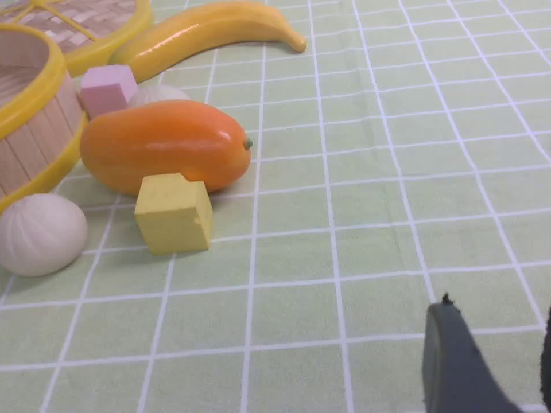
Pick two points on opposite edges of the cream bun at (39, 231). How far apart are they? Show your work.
Actual size ≈ 4.8 cm
Opposite edges: (38, 193), (42, 275)
Apparent size = √((42 − 38)² + (275 − 193)²) = 82 px
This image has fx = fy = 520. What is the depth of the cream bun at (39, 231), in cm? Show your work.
Distance = focal length × actual size ÷ apparent size = 520 × 4.8 ÷ 82 = 30.4 cm
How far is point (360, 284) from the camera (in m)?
0.277
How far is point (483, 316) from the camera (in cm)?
25.5
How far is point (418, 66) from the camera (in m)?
0.442
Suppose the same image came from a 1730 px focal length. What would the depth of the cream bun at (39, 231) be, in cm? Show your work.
Distance = focal length × actual size ÷ apparent size = 1730 × 4.8 ÷ 82 = 101.3 cm
